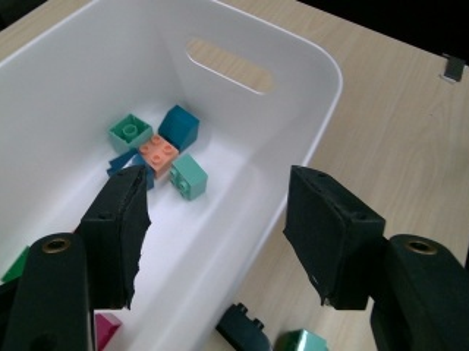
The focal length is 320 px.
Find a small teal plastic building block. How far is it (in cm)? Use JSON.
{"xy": [188, 176], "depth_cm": 28.6}
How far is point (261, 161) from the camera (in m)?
0.319
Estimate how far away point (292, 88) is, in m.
0.244
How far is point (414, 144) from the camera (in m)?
0.360
